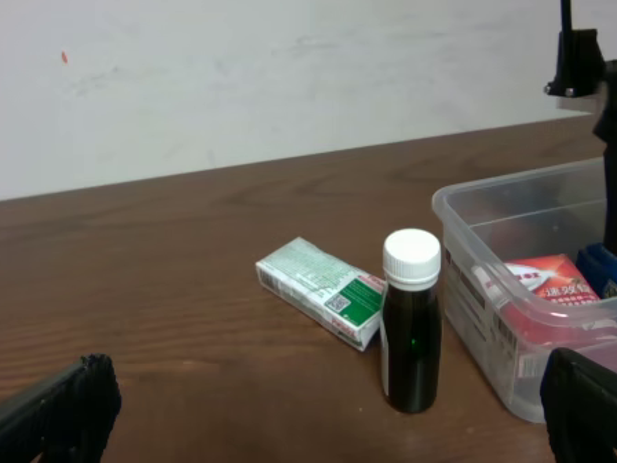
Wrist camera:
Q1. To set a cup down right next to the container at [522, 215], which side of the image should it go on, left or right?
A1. Right.

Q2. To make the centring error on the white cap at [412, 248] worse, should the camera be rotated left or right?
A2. Left.

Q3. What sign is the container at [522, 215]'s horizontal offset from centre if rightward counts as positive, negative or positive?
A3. Positive.

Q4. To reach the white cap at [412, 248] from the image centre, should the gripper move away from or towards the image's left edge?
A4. Away from.

